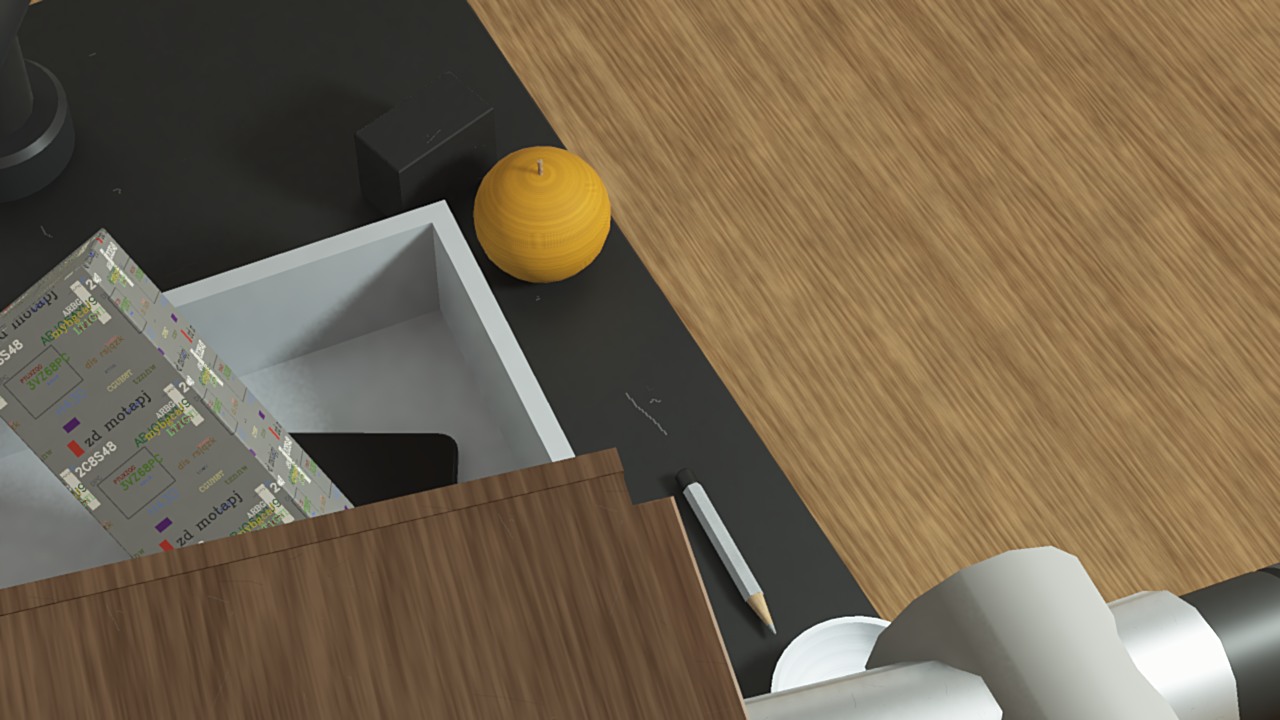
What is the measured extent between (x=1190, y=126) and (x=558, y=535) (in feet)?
7.201

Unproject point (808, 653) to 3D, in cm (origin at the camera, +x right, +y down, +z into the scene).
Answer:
(8.0, 13.9, 132.8)

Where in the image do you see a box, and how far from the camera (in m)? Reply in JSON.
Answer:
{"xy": [145, 412], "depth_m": 1.248}

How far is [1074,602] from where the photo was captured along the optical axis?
3.554 ft

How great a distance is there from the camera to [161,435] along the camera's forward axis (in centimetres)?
125.2

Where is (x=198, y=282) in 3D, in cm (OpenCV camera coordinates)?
(-21.8, -3.8, 138.4)

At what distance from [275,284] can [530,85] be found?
1.427 metres

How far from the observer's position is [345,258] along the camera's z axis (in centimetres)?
140.1

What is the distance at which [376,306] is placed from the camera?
1441 mm

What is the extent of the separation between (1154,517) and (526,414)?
1.268m

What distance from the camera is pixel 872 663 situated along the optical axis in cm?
110.7

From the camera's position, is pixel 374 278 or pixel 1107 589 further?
pixel 1107 589

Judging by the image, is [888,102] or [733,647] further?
[888,102]

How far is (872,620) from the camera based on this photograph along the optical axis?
52.26 inches

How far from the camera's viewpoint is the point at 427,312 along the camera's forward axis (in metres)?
1.463

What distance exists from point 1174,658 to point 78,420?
492mm

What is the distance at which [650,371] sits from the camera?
1.445m

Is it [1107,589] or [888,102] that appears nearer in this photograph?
[1107,589]
